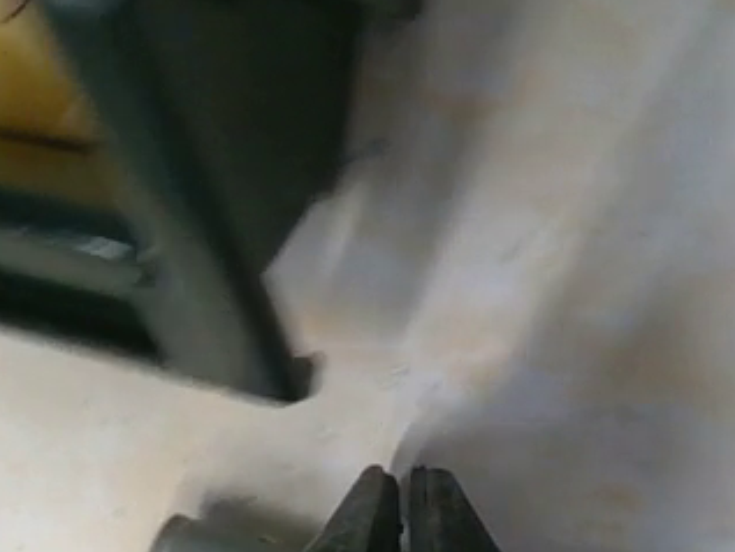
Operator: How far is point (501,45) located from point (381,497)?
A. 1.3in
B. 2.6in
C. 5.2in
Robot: B. 2.6in
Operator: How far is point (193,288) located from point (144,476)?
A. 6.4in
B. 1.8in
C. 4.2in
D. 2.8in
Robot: D. 2.8in
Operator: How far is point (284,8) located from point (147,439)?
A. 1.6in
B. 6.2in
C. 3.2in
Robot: C. 3.2in
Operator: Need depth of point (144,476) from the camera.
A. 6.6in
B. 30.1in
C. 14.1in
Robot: A. 6.6in
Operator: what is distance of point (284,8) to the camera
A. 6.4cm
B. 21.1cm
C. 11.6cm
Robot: C. 11.6cm
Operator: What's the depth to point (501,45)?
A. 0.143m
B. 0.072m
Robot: A. 0.143m
